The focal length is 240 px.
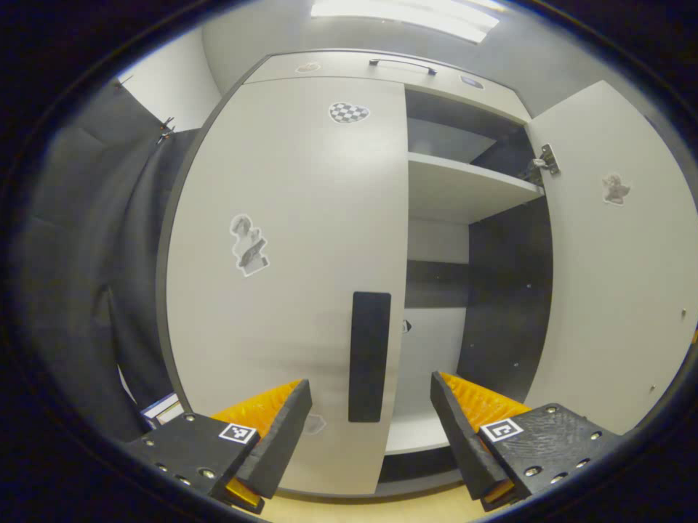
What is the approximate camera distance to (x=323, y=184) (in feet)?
0.72

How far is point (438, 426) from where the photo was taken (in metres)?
0.29

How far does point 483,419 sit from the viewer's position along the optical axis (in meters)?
0.07

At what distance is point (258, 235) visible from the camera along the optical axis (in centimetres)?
21.1

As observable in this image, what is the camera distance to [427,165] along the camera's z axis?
0.26 metres

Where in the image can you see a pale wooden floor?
(369,508)

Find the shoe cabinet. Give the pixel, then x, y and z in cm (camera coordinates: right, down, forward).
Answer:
[290,291], at (-5.4, 3.1, 20.8)

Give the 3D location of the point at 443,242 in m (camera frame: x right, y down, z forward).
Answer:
(0.220, -0.052, 0.509)

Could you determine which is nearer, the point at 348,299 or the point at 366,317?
the point at 366,317

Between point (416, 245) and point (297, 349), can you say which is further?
point (416, 245)

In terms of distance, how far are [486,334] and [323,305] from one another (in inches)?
15.73

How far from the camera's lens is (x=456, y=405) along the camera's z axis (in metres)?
0.09

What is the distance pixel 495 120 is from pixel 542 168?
0.13 m

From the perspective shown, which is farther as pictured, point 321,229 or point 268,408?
point 321,229

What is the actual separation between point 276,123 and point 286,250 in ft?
0.59

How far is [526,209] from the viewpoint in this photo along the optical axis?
0.30m

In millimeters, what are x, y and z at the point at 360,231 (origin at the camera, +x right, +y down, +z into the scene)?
(10, -32, 215)

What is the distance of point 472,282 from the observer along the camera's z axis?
1.612 ft

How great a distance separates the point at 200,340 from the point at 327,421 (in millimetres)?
170
